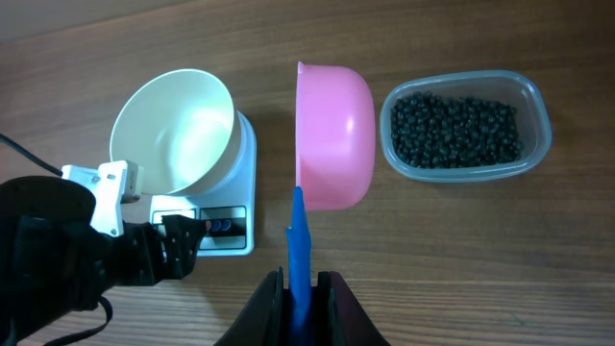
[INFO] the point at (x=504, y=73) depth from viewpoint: 33 cm
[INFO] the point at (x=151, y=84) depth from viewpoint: 40 cm
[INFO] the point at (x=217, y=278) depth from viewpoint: 41 cm
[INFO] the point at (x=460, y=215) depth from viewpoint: 36 cm
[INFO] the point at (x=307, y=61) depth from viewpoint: 49 cm
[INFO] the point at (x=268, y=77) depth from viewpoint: 49 cm
